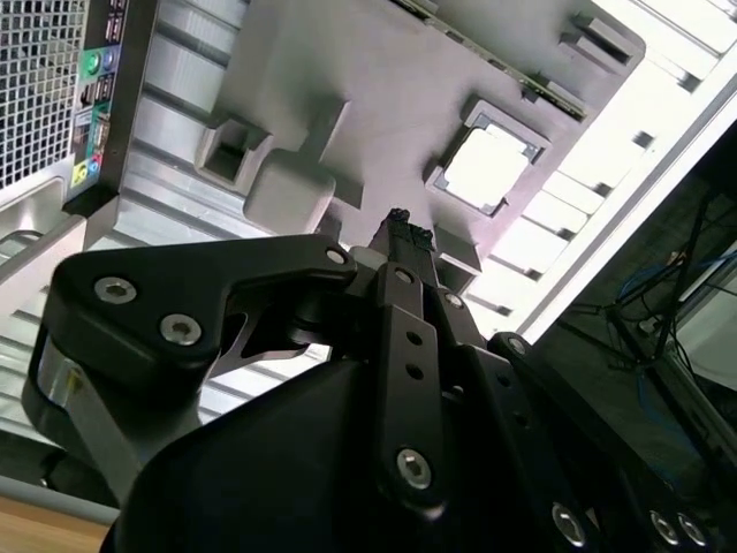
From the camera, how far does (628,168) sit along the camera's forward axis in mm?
312

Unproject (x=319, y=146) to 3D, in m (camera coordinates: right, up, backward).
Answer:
(-0.021, 0.057, -0.203)

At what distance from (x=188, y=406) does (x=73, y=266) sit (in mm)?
30

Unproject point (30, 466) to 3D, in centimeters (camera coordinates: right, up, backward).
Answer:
(-131.6, -75.1, -176.8)

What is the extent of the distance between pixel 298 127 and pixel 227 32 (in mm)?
69

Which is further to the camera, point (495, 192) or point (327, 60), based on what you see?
point (495, 192)

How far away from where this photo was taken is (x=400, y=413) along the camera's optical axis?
7.2 cm

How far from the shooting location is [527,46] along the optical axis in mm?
269

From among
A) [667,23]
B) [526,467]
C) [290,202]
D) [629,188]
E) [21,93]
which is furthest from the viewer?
[629,188]

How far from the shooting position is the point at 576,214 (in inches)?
13.04

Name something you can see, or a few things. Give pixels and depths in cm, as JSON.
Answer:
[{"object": "cpu", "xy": [486, 169], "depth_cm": 29.3}]

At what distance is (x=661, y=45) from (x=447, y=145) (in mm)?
138

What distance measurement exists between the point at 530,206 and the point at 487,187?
1.97 inches

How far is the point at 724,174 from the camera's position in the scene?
1136 mm

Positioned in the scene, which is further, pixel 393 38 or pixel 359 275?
pixel 393 38

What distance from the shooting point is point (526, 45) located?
268 millimetres

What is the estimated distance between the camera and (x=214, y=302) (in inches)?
3.21

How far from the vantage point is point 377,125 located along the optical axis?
297 millimetres
